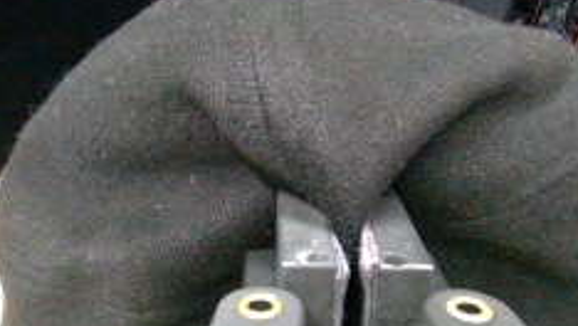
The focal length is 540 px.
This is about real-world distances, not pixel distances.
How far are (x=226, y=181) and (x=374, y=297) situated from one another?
0.03 m

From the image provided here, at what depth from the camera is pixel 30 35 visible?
3.453 ft

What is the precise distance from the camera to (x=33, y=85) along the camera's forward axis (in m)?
1.11

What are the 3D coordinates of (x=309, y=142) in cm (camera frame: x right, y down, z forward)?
(0.3, -0.3, 8.7)

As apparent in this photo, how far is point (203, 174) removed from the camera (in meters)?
0.10

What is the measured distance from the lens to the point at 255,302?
0.232 feet

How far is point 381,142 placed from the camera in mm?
87

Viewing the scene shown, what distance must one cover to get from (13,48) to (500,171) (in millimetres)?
1132

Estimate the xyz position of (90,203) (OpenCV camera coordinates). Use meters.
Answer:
(-0.036, 0.007, 0.096)

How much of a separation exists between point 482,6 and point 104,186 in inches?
54.35

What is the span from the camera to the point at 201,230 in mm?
93

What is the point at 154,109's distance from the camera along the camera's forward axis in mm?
93

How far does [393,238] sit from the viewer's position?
0.08 m

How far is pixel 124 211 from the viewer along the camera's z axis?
0.314ft

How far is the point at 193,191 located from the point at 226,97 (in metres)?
0.02

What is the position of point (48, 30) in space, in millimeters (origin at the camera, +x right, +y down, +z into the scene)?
(-484, -265, 1070)
